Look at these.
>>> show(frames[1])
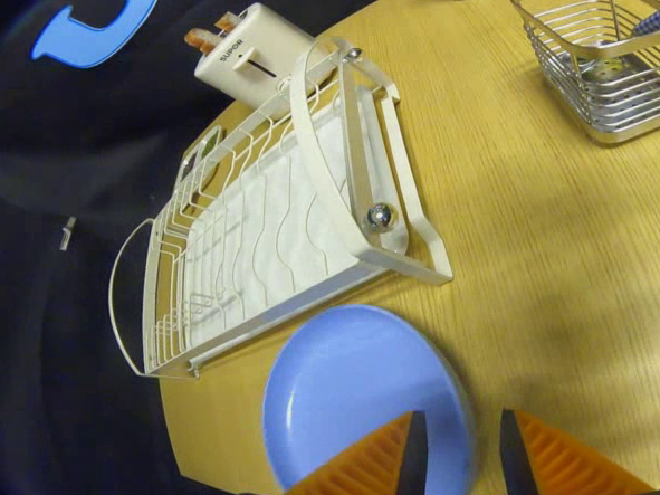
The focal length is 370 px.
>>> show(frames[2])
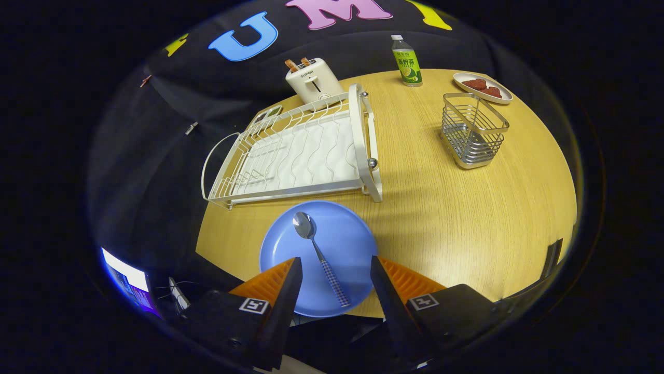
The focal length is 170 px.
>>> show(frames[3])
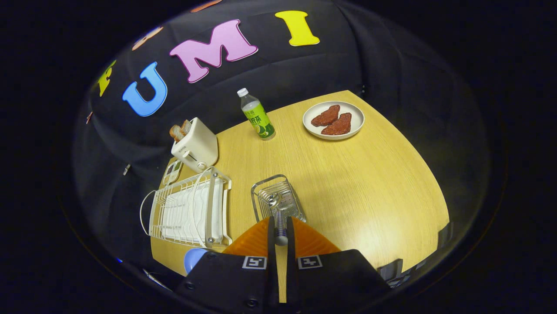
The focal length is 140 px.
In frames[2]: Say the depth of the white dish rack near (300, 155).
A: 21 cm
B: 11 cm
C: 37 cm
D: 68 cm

C

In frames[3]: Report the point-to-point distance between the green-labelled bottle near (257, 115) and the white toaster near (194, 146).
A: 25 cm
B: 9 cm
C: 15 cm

A

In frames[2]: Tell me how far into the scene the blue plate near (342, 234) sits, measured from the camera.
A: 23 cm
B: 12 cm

A

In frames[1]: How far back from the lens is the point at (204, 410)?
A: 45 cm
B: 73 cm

A

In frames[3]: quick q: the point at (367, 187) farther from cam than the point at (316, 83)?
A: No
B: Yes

A

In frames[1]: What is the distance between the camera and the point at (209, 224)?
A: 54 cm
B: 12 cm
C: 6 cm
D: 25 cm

A

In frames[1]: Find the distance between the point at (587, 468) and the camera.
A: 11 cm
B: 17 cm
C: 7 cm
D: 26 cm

C

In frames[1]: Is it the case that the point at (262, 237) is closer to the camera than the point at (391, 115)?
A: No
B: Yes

A

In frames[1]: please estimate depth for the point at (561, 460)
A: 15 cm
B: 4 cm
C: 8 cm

C

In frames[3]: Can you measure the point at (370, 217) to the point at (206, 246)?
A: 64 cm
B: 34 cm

B

